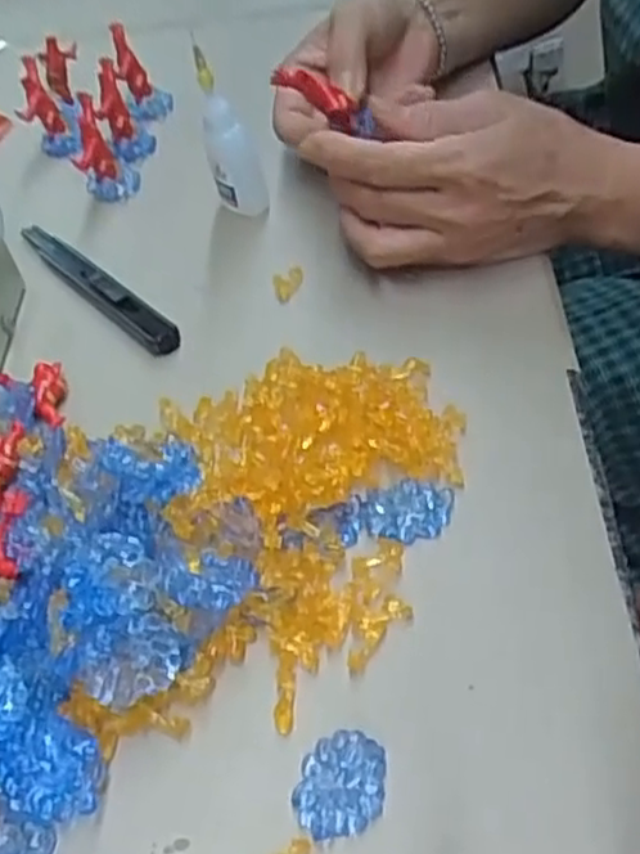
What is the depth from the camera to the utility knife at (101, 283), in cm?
49.7
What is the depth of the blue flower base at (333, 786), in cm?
31.3
